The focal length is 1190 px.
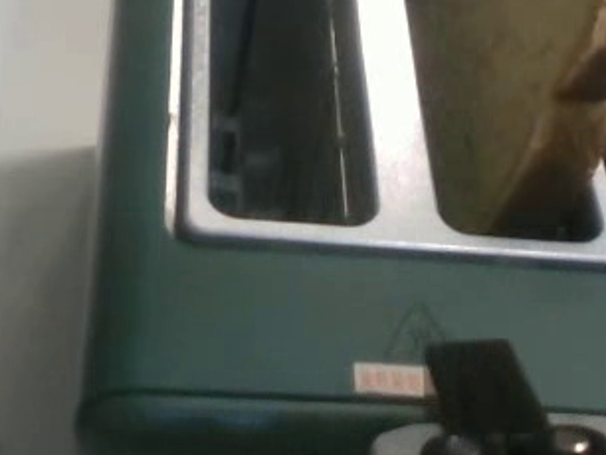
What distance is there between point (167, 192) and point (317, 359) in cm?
4.7

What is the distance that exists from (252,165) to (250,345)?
148 mm

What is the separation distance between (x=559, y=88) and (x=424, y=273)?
0.049 m

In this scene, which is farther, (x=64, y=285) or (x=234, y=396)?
(x=64, y=285)

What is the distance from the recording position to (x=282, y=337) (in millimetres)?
222

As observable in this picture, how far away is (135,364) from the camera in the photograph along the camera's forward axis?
0.214 m

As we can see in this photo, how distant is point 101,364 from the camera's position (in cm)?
21.6

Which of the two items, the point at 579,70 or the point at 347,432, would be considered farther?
the point at 579,70

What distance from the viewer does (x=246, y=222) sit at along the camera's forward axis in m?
0.238

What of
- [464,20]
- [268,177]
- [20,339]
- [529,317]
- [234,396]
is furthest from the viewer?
[20,339]

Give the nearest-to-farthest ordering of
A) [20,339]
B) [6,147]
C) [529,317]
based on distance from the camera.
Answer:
[529,317]
[20,339]
[6,147]

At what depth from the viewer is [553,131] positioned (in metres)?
0.252

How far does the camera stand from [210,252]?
0.232 meters

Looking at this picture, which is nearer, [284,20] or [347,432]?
[347,432]

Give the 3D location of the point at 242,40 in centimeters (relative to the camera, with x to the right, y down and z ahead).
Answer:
(-1.8, -5.7, 36.5)

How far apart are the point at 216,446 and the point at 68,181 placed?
24.6 centimetres

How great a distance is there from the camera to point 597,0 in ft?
0.789

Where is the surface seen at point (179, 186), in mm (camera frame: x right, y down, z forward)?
(-25, -8, 241)

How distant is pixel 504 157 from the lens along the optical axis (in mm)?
265

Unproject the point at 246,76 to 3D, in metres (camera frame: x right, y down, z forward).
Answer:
(-0.018, -0.047, 0.371)

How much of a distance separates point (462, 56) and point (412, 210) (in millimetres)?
67

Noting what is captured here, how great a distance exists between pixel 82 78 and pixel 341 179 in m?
0.232

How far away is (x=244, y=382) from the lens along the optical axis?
0.704ft
